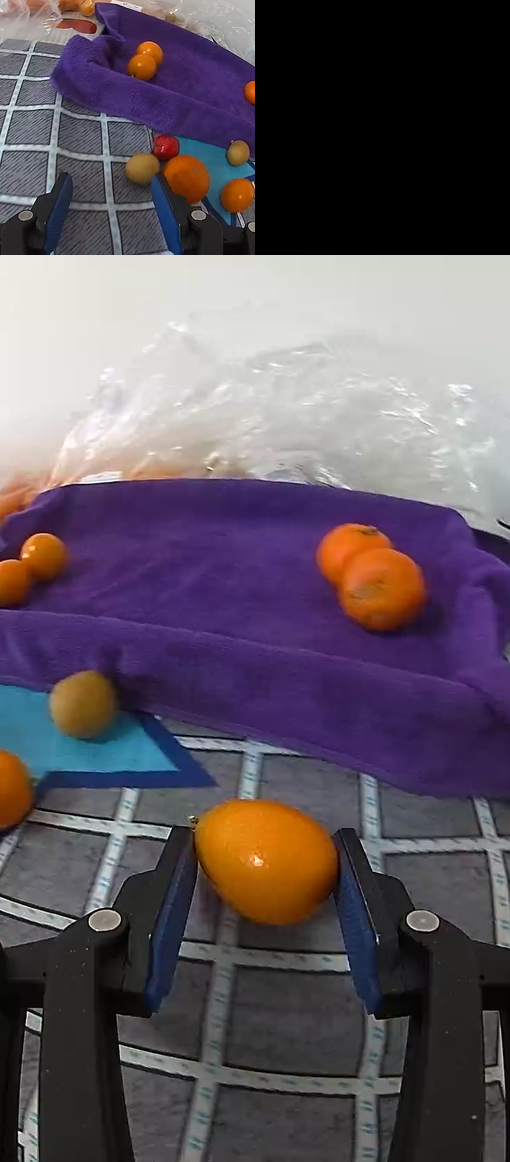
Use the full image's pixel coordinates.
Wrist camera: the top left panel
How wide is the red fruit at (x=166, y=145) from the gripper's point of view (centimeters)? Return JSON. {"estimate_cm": 2.1}
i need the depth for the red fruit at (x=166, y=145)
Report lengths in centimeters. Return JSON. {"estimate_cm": 15.4}
